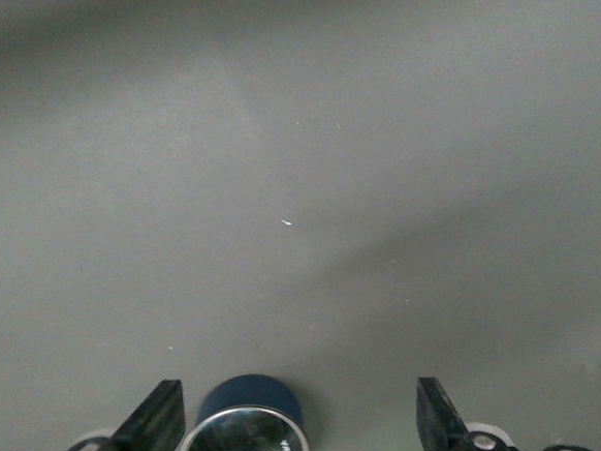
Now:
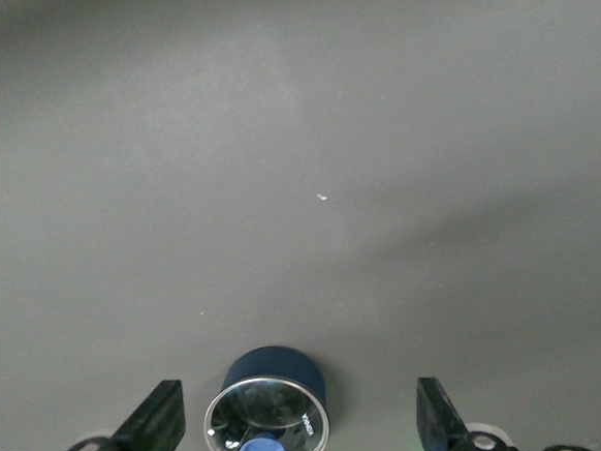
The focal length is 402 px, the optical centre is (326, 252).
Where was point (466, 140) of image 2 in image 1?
[418, 161]
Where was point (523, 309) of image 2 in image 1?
[483, 316]
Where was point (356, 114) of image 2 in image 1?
[314, 141]
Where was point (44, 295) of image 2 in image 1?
out of view
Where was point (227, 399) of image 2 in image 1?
[202, 434]
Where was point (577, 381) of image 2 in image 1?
[538, 380]
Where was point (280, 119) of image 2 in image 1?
[241, 149]
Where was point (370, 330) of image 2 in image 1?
[341, 350]
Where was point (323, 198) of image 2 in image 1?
[287, 223]
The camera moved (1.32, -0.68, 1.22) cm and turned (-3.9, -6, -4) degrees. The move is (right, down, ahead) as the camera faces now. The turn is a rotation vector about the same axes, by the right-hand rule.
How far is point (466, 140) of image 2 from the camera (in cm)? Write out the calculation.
Same point in image 1: (418, 161)
Lens distortion: small
Without the rotation = (418, 161) rotated by (3.9, 6, 4) degrees = (473, 137)
Disparity in x = 473 - 466 = 7 px, too small to triangulate
Depth by eye ≈ 51.1 cm
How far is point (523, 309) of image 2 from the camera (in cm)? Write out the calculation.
Same point in image 1: (483, 316)
Lens distortion: small
Without the rotation = (483, 316) rotated by (3.9, 6, 4) degrees = (528, 303)
Disparity in y = 303 - 309 = -6 px, too small to triangulate
Depth by eye ≈ 58.7 cm
